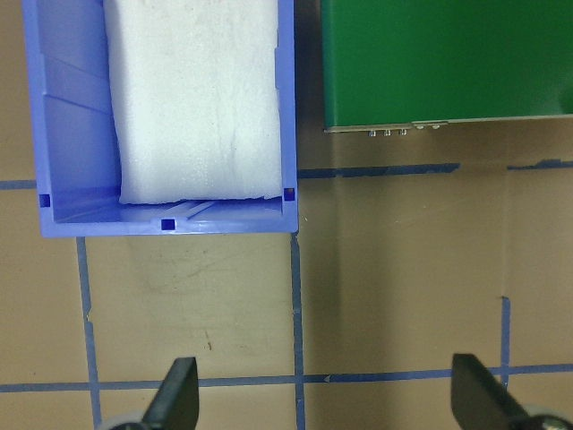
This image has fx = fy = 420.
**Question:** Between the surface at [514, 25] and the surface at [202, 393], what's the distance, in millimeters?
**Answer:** Approx. 502 millimeters

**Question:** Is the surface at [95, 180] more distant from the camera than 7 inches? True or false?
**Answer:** True

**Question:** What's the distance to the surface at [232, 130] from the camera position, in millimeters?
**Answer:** Approx. 418 millimeters

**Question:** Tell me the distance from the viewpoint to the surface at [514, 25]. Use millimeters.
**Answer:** Approx. 372 millimeters

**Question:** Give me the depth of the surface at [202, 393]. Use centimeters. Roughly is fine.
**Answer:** Approx. 49 centimeters

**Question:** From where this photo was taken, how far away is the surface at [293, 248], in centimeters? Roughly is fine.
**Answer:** Approx. 47 centimeters

